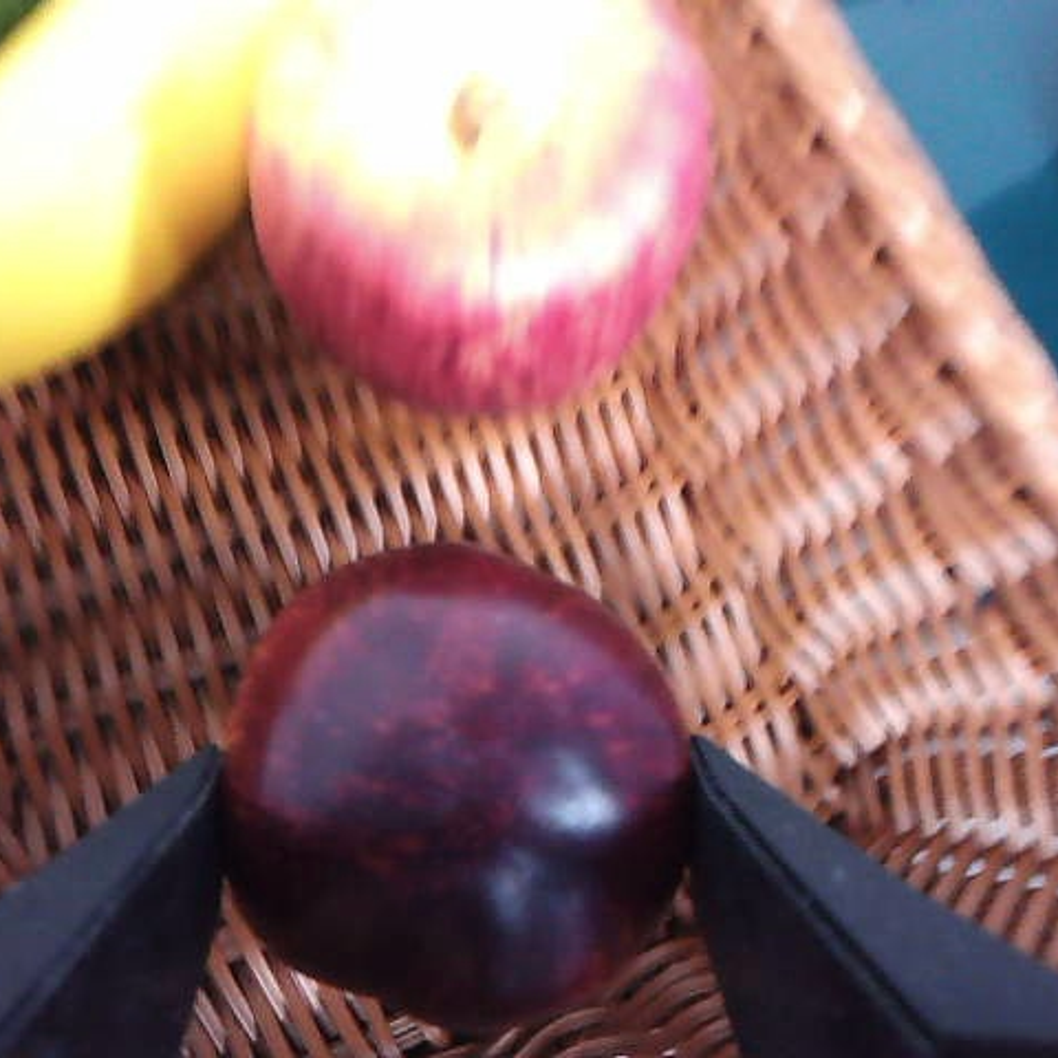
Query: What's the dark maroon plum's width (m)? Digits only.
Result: 0.05
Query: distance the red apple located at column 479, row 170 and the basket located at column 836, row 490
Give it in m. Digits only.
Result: 0.08
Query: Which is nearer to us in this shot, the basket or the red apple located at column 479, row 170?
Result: red apple
